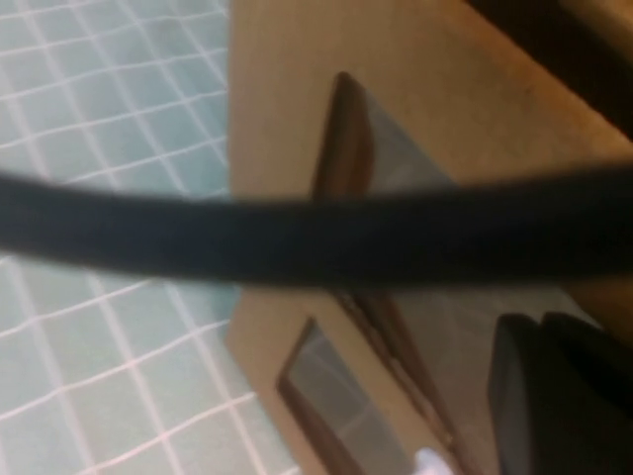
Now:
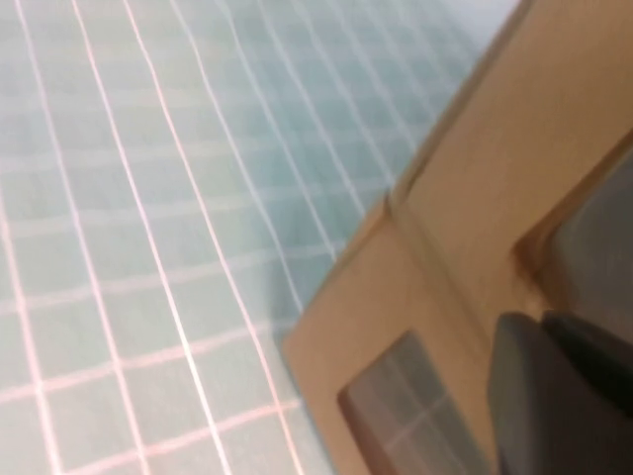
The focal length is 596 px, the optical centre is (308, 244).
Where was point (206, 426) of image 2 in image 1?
[156, 434]
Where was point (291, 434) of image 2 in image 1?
[245, 429]
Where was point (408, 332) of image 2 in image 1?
[312, 319]
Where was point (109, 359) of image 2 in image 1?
[54, 388]
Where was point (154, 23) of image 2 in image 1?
[74, 41]
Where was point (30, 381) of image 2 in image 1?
out of view
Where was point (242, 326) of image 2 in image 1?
[185, 331]
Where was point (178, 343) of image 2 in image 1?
[122, 361]
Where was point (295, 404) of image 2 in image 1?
[248, 398]
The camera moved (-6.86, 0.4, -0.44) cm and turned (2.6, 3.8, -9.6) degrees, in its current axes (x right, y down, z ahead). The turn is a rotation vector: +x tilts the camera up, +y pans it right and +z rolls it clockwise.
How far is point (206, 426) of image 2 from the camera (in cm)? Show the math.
Same point in image 1: (156, 434)
Lens distortion: small
Corrected for the turn = (156, 434) rotated by (-2.6, -3.8, 9.6) degrees = (77, 436)
Disparity in x = 77 - 206 = -129 px
Pixels from centre = 77 - 308 = -231 px
Depth = (focal length × move right - pixels from centre × move ahead) / disparity = (596 × (-6.86) - (-231) × (-0.44)) / (-129) = (-4088.56 - 101.64) / (-129) = -4190.2 / (-129) = 32.5 cm
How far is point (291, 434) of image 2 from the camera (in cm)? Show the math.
Same point in image 1: (245, 429)
Lens distortion: small
Corrected for the turn = (245, 429) rotated by (-2.6, -3.8, 9.6) degrees = (170, 444)
Disparity in x = 170 - 291 = -121 px
Pixels from centre = 170 - 308 = -138 px
Depth = (focal length × move right - pixels from centre × move ahead) / disparity = (596 × (-6.86) - (-138) × (-0.44)) / (-121) = (-4088.56 - 60.72) / (-121) = -4149.28 / (-121) = 34.3 cm
